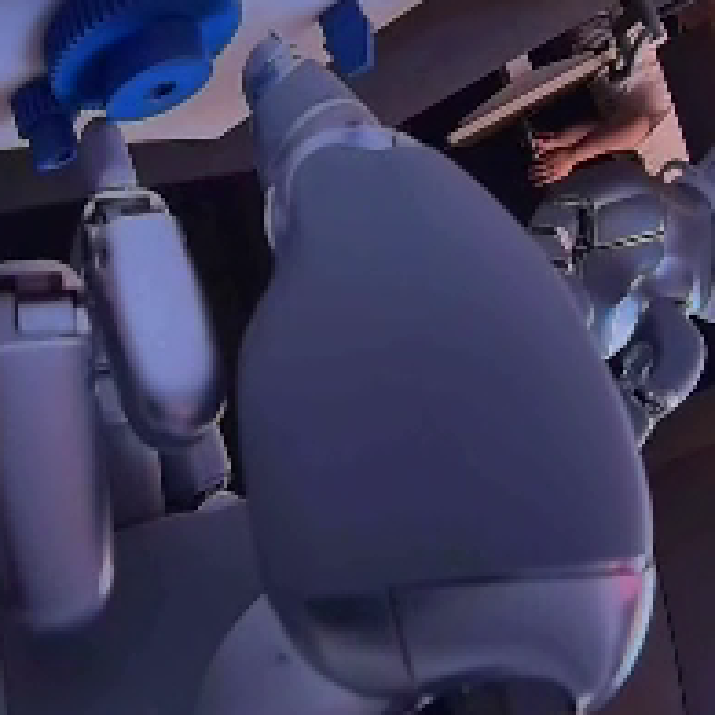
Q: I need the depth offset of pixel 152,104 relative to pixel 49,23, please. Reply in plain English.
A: Pixel 152,104 is farther by 3.3 centimeters.
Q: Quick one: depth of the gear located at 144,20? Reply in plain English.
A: It's about 10.4 centimeters away.
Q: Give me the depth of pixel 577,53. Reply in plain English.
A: The depth is 140.7 centimeters.
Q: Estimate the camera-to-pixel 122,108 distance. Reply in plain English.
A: Maybe 12.3 centimeters.
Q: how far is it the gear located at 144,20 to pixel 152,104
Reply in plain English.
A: Best guess: 3.0 centimeters.
